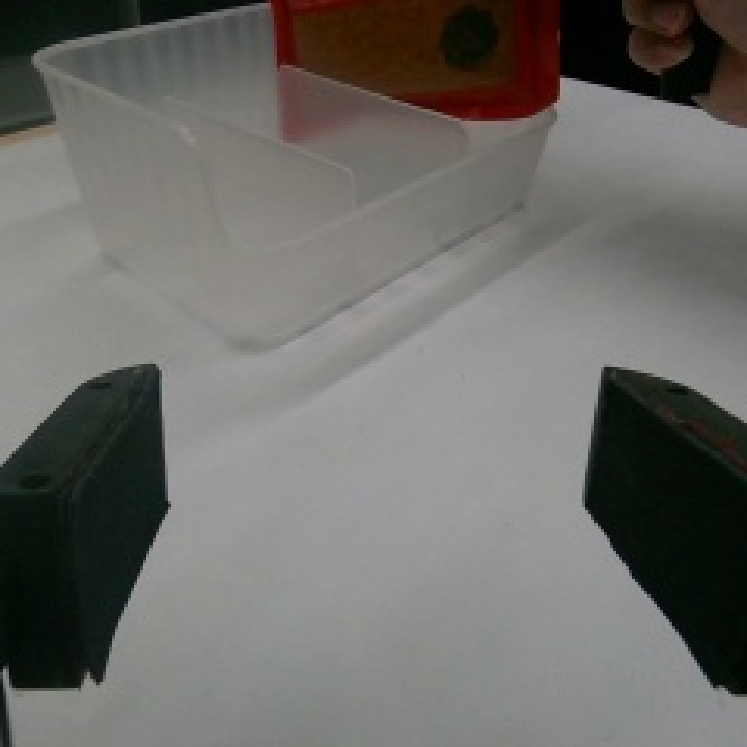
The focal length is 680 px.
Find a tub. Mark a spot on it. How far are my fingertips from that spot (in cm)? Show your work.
Where the fingertips would meet: at (369, 418), depth ≈ 11.4 cm
Tub: at (275, 203), depth ≈ 30.3 cm
Forward = object depth − fingertip depth = 30.3 − 11.4 = 18.9 cm
Right of the fingertips ≈ -2.6 cm
Down from the fingertips ≈ -8.4 cm
Straight-line distance = √(forward² + right² + down²) = √(18.9² + (-2.6)² + (-8.4)²) = 20.8 cm
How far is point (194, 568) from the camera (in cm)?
20.1
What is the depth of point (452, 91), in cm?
34.5
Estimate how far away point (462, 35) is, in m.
0.33
